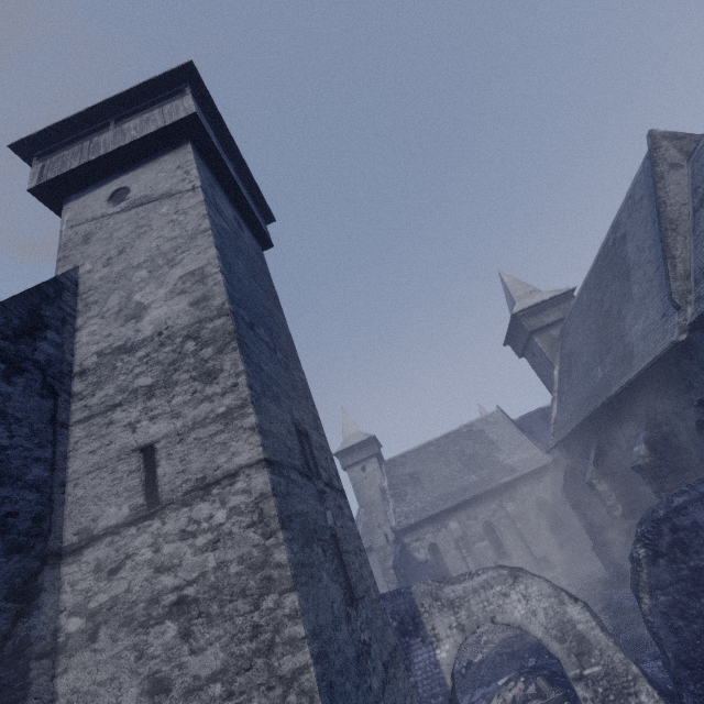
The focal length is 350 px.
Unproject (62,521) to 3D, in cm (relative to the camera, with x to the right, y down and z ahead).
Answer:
(-336, 197, 408)

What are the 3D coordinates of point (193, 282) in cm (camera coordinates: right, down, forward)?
(-244, -107, 539)

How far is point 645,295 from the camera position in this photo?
11.1 m

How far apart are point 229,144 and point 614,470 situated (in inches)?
737

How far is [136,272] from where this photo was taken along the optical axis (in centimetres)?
584

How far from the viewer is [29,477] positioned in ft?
13.0

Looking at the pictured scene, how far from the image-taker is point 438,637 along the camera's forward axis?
31.6 feet

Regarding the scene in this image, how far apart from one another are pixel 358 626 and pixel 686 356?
34.6 feet

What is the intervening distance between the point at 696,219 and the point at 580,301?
9.37 m

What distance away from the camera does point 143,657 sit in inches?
128

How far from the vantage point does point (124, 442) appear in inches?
172

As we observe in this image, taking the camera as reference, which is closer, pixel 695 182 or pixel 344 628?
pixel 344 628

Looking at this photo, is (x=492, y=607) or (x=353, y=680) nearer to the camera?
(x=353, y=680)

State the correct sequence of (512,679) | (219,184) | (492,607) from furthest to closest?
1. (512,679)
2. (492,607)
3. (219,184)

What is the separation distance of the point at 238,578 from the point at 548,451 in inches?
813

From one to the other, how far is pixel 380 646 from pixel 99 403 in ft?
16.4

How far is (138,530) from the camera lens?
382cm

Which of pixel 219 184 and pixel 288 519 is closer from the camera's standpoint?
pixel 288 519

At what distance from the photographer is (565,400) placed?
18812 millimetres

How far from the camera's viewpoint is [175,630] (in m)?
3.29

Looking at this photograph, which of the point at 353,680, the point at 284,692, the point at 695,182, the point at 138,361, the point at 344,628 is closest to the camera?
the point at 284,692

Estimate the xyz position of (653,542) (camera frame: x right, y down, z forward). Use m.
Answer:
(6.99, 4.42, 8.15)

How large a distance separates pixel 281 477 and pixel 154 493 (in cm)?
142
